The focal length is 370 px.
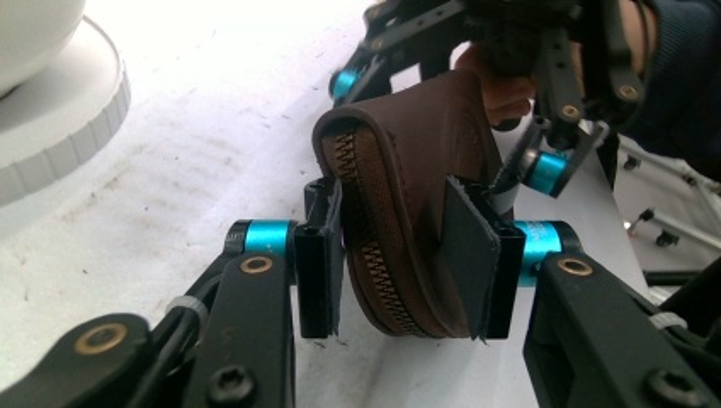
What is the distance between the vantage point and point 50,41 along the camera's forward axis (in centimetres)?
12.8

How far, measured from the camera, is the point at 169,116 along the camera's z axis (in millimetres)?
184

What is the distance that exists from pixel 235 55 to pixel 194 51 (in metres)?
0.03

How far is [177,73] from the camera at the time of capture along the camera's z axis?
209mm

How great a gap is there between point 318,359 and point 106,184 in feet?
0.35

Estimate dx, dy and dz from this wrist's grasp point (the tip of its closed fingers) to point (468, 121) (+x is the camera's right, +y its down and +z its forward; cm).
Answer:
(3.5, -4.2, 3.9)

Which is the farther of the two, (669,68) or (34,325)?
(669,68)

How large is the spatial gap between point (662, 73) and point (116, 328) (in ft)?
0.95

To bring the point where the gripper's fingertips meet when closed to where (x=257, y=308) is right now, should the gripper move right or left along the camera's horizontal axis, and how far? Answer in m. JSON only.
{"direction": "left", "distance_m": 0.026}

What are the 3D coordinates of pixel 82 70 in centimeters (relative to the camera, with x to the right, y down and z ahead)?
(-12.7, -6.1, 16.7)

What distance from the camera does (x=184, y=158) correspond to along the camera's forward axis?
0.550 ft

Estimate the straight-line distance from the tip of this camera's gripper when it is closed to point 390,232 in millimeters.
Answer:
12

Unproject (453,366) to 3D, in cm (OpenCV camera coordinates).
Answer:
(3.5, 6.1, 13.9)

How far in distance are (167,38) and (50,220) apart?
15.1cm

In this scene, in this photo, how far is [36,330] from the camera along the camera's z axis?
106mm

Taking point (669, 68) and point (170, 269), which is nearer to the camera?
point (170, 269)

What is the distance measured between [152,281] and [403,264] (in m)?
0.09

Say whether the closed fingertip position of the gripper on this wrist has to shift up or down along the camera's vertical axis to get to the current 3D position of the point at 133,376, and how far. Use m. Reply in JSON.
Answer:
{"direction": "down", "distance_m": 0.016}

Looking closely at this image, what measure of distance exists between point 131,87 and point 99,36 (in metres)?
0.03

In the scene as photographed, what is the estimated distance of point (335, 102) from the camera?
181 mm

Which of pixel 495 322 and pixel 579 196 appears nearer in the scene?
pixel 495 322

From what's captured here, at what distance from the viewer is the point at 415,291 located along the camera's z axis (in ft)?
0.34

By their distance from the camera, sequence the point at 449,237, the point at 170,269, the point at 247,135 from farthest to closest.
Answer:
1. the point at 247,135
2. the point at 170,269
3. the point at 449,237

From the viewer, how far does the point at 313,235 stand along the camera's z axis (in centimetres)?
7.9

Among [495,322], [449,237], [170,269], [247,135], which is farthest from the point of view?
[247,135]

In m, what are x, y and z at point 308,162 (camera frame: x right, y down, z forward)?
(-0.027, -0.022, 0.192)

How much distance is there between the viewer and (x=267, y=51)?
25.7 cm
